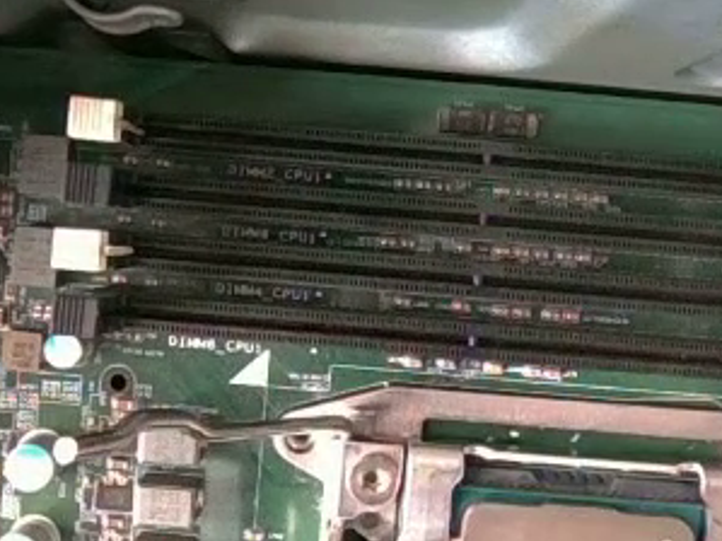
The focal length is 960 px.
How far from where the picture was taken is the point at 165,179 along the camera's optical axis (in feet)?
0.529

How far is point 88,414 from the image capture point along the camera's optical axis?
0.540 feet

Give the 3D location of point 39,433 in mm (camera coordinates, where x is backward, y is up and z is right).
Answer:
(-163, -28, -55)

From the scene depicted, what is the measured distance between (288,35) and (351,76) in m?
0.013

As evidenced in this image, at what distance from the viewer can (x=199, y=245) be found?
162mm

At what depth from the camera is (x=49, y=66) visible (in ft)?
0.530

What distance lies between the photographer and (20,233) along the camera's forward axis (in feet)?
0.526

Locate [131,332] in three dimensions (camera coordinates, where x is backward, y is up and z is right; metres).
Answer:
(-0.164, -0.010, -0.040)

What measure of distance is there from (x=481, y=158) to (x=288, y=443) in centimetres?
5.9

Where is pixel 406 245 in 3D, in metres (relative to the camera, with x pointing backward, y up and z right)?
(-0.164, 0.005, 0.008)

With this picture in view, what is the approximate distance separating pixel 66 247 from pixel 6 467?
0.132ft

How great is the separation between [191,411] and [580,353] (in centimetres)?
6.7

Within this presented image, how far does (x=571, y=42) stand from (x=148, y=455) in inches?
3.67

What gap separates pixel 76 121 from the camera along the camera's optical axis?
143 mm

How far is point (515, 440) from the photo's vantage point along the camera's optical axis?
16.6cm

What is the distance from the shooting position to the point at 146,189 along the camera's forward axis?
16.1cm

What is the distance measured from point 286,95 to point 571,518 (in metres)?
0.085

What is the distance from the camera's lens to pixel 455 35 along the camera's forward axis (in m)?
0.152
